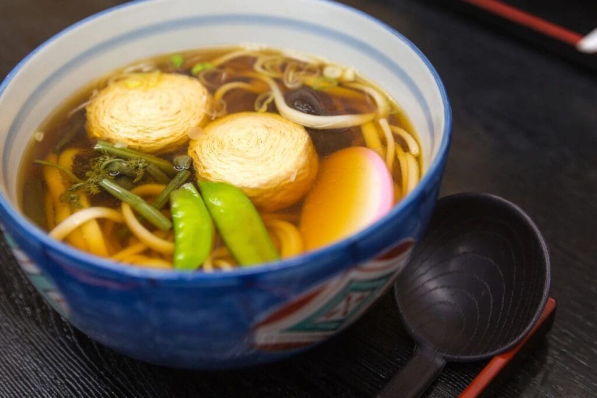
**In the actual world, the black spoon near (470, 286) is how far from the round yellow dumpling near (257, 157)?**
0.088 metres

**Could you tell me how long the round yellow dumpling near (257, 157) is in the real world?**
0.047 metres

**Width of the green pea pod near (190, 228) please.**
0.013 metres

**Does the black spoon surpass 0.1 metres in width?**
no

